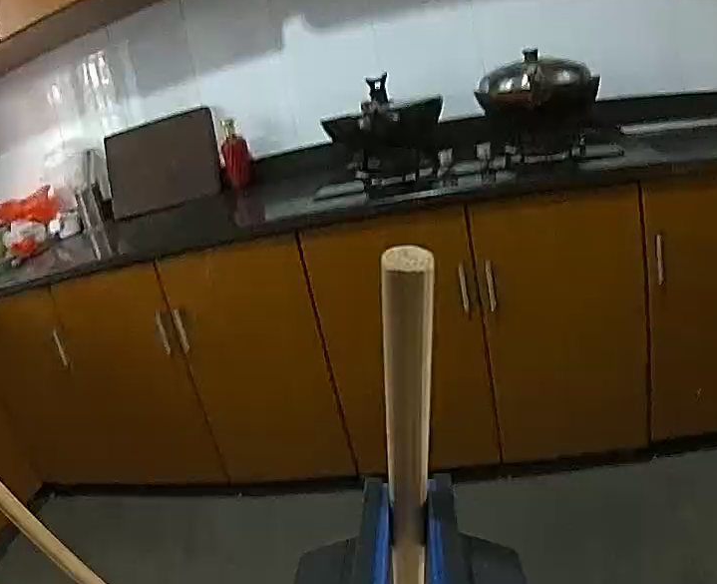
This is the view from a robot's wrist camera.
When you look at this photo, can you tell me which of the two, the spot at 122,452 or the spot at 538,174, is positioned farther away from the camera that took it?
Comparing the spot at 538,174 and the spot at 122,452, the more distant object is the spot at 122,452.
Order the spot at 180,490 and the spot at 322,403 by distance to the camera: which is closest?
Of the spot at 180,490 and the spot at 322,403, the lower depth value goes to the spot at 322,403.
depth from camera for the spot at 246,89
The z-distance from the camera to the spot at 246,89 is 1.86 m.
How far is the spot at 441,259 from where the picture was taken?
In this image, the depth of the spot at 441,259 is roughly 1.33 m.
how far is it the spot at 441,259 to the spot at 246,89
From the spot at 441,259 to the spot at 246,89 it is 0.94 m.
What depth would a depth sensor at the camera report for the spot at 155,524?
The spot at 155,524 lies at roughly 1.63 m from the camera.
